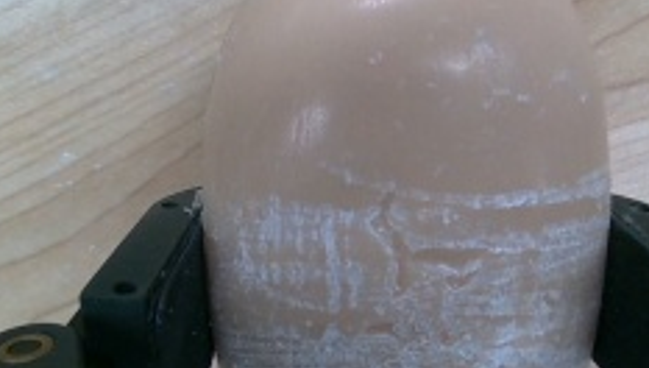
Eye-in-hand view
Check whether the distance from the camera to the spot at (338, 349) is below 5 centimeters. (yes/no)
No.
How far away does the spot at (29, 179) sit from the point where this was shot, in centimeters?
11.8 centimeters.
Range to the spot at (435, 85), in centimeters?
6.5 centimeters.
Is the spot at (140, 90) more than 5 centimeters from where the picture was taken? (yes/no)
Yes.
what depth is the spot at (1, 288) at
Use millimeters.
124 millimeters.
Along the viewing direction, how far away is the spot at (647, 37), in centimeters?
11.0 centimeters.
